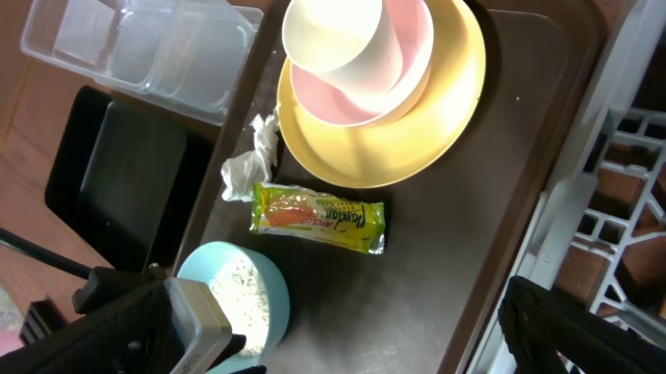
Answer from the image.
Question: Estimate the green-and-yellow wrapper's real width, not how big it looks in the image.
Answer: 43 mm.

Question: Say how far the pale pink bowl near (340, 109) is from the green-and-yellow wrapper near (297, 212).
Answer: 101 mm.

